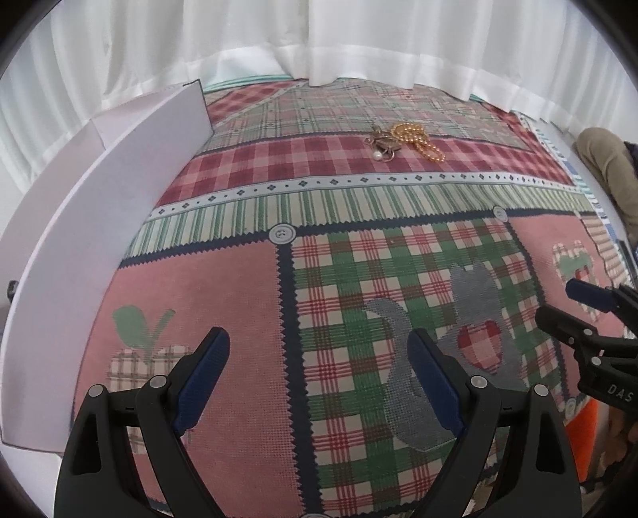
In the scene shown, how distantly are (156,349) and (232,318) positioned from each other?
74mm

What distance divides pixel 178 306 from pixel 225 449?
12.0 centimetres

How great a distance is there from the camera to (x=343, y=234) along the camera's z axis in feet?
0.704

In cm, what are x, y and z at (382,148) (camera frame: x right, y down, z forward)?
(8.2, -14.4, 27.5)

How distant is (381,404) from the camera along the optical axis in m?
0.140

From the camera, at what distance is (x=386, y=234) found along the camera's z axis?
214 millimetres

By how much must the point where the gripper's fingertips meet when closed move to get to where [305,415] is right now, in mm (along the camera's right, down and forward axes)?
(-7, 64, 7)

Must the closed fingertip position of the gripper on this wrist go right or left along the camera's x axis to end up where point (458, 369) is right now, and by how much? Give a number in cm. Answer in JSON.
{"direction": "right", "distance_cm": 5.2}

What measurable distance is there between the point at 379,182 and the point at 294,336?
0.596 feet

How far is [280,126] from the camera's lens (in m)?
0.321

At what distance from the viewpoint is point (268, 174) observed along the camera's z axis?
0.259 m

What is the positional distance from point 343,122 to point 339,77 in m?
0.239

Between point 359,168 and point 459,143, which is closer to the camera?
point 359,168

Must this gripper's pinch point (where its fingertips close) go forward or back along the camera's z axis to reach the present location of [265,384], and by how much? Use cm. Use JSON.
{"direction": "forward", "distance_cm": 1.9}

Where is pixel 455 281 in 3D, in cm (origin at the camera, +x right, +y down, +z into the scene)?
(11.8, 1.5, 18.7)

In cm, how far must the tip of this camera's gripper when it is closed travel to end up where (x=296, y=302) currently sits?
5.5

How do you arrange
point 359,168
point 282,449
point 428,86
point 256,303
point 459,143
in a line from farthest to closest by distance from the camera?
point 428,86 > point 459,143 > point 359,168 > point 256,303 > point 282,449

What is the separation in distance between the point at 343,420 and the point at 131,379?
17.3 centimetres

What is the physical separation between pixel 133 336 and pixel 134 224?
12.8cm

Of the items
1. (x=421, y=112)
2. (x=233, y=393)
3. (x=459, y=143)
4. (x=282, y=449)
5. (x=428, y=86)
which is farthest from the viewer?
(x=428, y=86)

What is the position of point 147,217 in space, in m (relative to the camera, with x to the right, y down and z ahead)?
(-0.200, -0.054, 0.236)

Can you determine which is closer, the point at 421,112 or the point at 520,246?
the point at 520,246

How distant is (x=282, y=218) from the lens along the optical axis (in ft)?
0.736

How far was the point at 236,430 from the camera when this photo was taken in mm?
131

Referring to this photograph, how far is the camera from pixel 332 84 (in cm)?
41.5

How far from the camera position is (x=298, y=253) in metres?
0.205

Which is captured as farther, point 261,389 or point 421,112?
point 421,112
